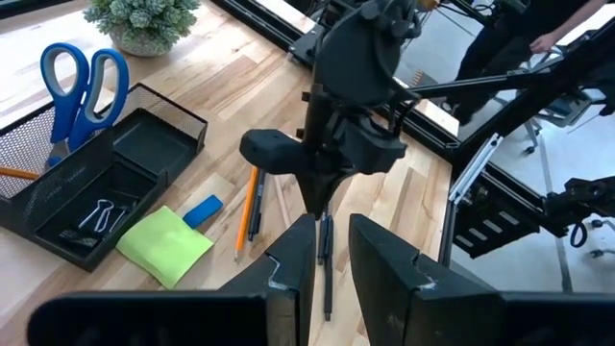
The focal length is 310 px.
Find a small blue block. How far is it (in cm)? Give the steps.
Pixel: (209, 206)
Edge pixels: (187, 223), (219, 199)
Size in pixels = sqrt((219 - 187)^2 + (223 - 199)^2) = 40 px
True size: about 4.8 cm
Distance from the camera = focal length * true size / size in pixels = 310 * 4.8 / 40 = 37.2 cm
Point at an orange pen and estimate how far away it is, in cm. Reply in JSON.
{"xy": [244, 224], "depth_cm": 39.8}
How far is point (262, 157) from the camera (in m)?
0.278
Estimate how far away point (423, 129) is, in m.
0.674
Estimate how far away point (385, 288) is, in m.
0.070
